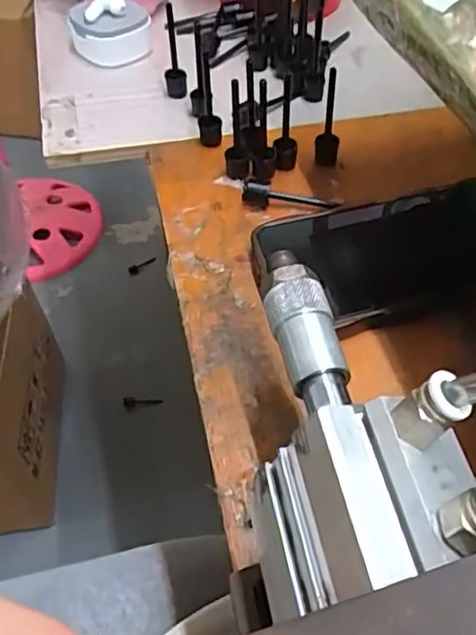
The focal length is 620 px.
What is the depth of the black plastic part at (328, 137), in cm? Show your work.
Endpoints: (330, 67), (330, 168)
Real size ≈ 6.0 cm
Size in the image = 168 - 67 = 101 px
Depth = focal length × real size / size in the image = 620 × 6.0 / 101 = 36.8 cm
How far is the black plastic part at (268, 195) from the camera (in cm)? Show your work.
Endpoints: (242, 185), (338, 206)
Real size ≈ 5.8 cm
Size in the image = √((338 - 242)² + (206 - 185)²) = 98 px
Depth = focal length × real size / size in the image = 620 × 5.8 / 98 = 36.7 cm
